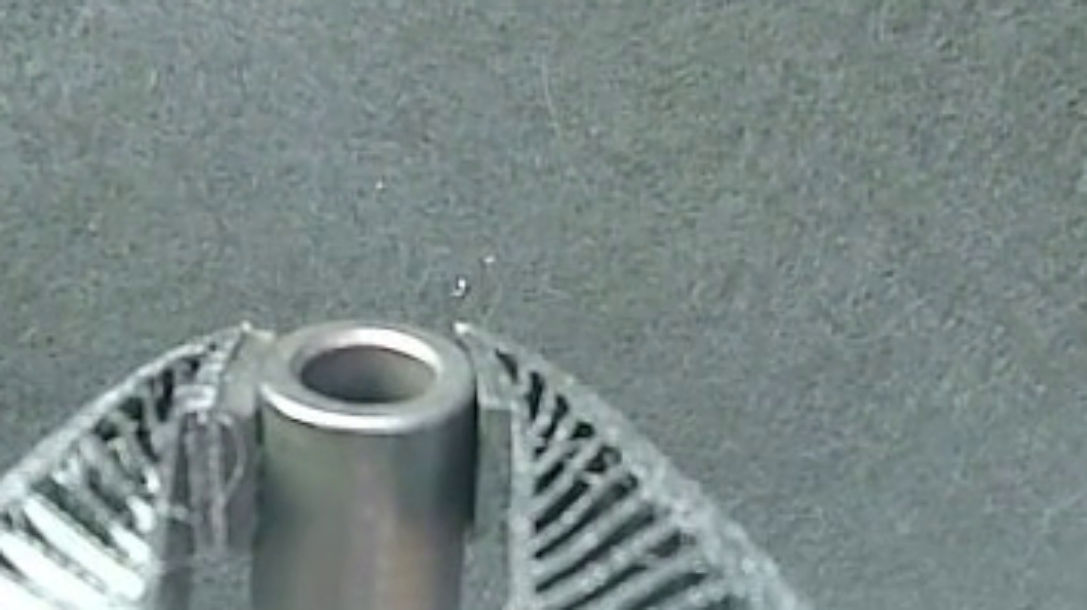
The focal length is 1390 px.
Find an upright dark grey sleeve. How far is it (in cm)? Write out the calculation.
Pixel: (367, 577)
Endpoints: (255, 550), (464, 556)
Size in pixels = sqrt((464 - 255)^2 + (556 - 550)^2) = 209 px
True size ≈ 1.9 cm
Depth = focal length * true size / size in pixels = 1390 * 1.9 / 209 = 12.6 cm
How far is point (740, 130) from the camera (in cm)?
21.7
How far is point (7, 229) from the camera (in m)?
0.227
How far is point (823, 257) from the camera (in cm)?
21.1
